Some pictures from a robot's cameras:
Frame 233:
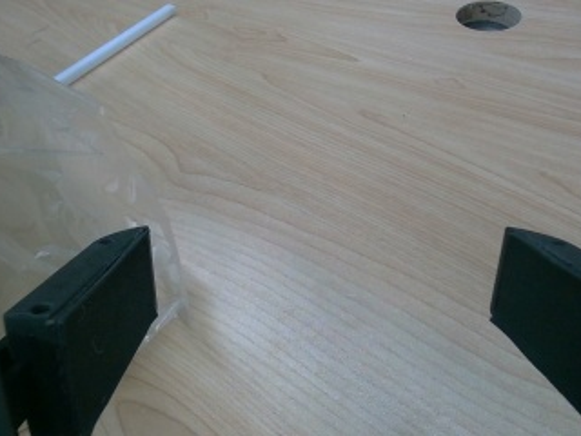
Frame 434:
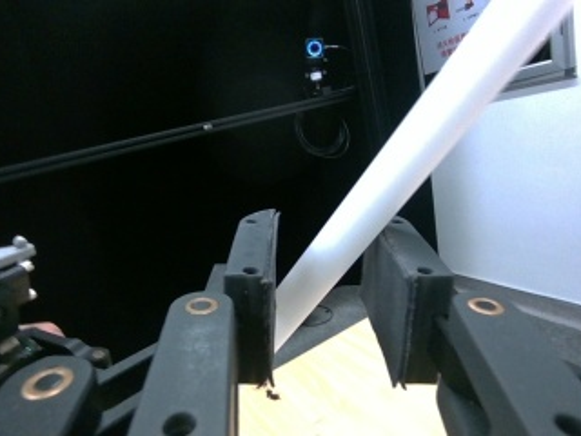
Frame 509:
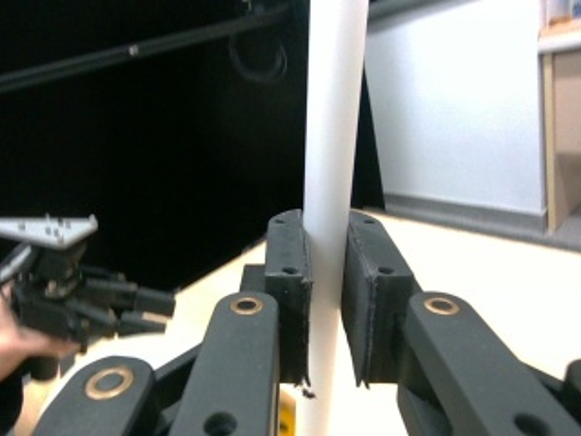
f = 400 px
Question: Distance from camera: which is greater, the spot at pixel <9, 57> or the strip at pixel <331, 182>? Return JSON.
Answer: {"value": "spot at pixel <9, 57>"}

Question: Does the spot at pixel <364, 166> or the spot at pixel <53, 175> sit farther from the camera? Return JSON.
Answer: {"value": "spot at pixel <364, 166>"}

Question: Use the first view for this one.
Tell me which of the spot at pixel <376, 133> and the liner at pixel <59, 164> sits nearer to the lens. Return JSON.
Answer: {"value": "liner at pixel <59, 164>"}

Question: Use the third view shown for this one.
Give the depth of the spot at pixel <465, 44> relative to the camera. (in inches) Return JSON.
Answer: {"value_in": 57.5}

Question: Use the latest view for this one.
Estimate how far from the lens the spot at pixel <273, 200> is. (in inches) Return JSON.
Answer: {"value_in": 66.8}

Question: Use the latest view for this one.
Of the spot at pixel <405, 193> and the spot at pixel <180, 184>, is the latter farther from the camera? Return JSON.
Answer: {"value": false}

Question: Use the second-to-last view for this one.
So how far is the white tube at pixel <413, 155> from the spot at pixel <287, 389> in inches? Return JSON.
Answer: {"value_in": 23.1}

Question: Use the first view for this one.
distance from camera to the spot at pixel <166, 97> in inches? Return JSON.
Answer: {"value_in": 12.3}

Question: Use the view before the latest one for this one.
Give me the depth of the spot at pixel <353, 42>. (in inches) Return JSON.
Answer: {"value_in": 61.9}

